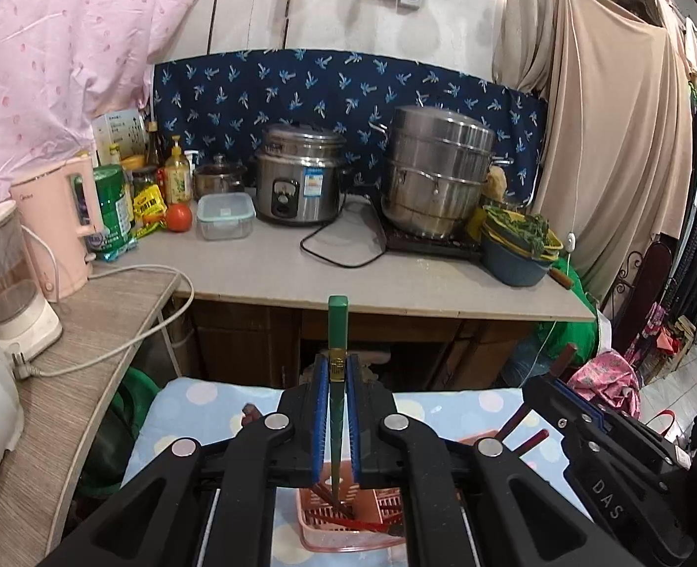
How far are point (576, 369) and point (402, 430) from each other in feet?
3.664

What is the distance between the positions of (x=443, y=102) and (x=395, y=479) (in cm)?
109.7

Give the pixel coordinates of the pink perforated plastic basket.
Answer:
(349,538)

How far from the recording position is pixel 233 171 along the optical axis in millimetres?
860

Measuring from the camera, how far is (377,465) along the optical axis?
0.066m

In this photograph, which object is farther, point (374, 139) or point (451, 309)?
point (374, 139)

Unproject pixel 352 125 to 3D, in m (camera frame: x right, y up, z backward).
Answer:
(0.017, 0.525, -0.919)

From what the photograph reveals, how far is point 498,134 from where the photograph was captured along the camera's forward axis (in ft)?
2.984

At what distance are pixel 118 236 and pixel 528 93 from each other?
1411 millimetres

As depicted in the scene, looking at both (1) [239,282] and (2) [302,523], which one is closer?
(2) [302,523]

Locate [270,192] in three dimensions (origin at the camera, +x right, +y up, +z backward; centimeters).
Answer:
(-19.9, 23.5, -74.2)

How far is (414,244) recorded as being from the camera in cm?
75.2

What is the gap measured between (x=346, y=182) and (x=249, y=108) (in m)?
0.446

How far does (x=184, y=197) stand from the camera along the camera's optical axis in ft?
2.658

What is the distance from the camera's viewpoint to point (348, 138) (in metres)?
0.951

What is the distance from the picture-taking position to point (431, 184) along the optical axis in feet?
2.195

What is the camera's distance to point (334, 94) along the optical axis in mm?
847

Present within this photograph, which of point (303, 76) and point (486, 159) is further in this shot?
point (303, 76)
